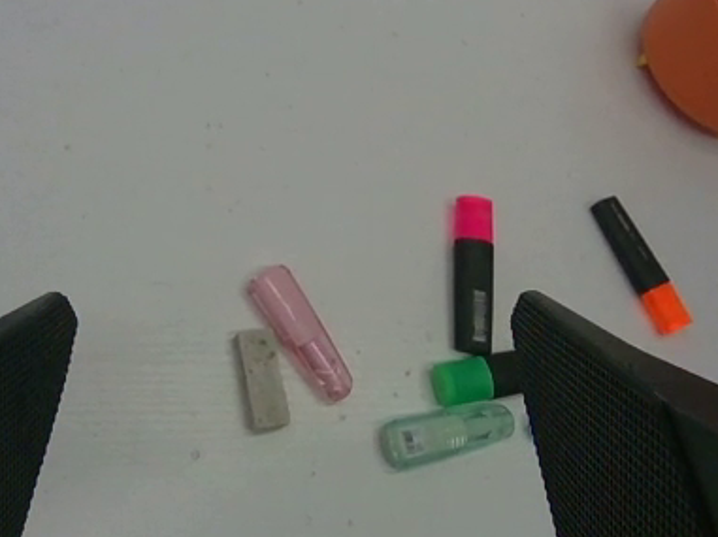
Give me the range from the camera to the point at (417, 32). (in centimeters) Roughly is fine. 55
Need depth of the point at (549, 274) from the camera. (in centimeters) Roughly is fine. 51
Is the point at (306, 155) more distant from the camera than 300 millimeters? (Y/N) Y.
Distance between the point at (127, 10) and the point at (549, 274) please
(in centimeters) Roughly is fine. 33
